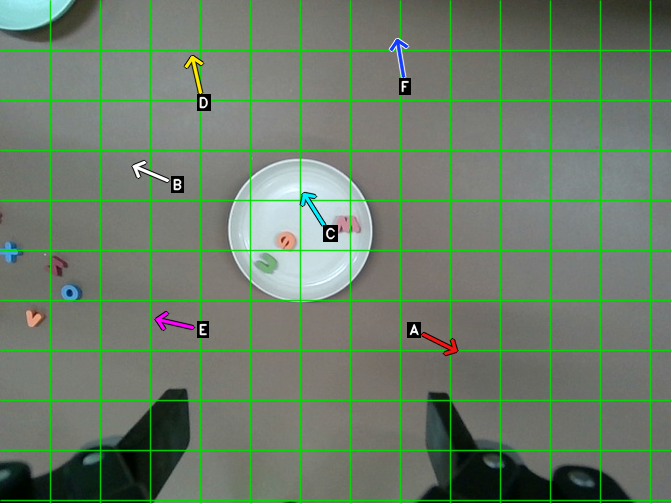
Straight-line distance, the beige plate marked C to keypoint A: 323 mm.
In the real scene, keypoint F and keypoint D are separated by 280 mm, point to point.
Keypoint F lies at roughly 541 mm from the camera.
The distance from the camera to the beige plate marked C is 570 mm.
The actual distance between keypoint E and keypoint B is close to 228 mm.
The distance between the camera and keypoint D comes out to 550 mm.
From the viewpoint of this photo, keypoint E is 613 mm away.
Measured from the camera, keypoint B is 576 mm away.
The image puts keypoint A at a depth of 610 mm.
